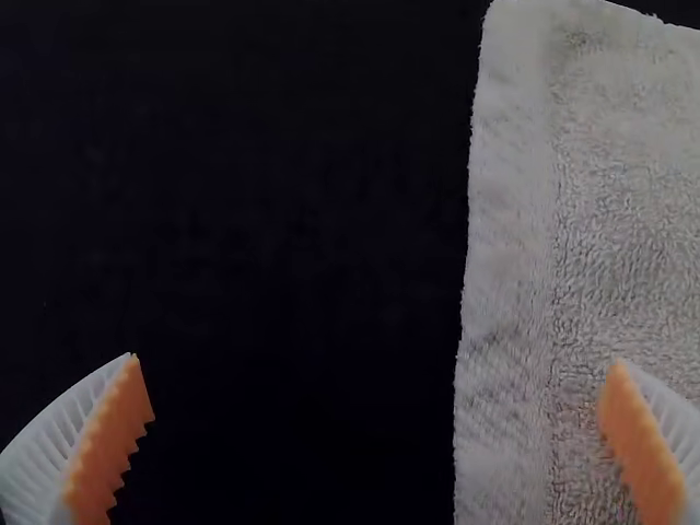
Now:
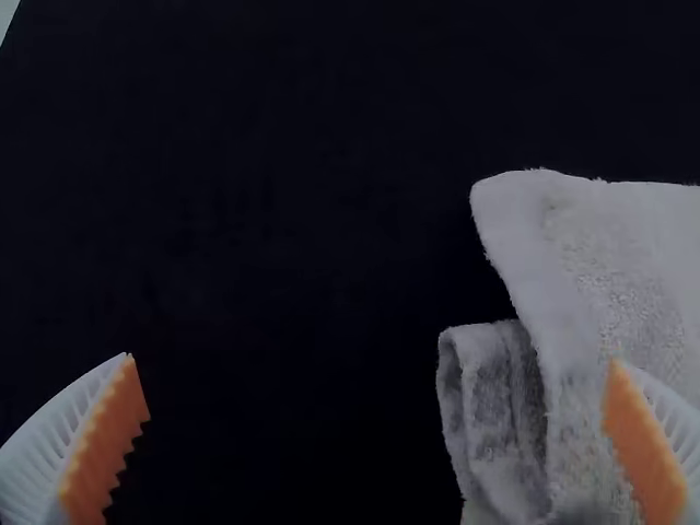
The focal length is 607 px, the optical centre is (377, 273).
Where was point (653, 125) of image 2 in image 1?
out of view
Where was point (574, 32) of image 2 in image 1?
out of view
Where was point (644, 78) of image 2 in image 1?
out of view
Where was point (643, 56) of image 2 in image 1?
out of view
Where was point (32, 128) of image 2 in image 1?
out of view
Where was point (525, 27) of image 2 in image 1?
out of view
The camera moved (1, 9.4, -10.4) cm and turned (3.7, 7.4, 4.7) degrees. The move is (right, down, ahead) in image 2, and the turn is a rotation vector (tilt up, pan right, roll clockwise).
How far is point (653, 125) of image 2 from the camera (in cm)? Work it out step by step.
In image 1: out of view, so can't triangulate
Depth ≈ 21.8 cm
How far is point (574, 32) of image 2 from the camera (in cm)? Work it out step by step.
In image 1: out of view, so can't triangulate
Depth ≈ 23.8 cm
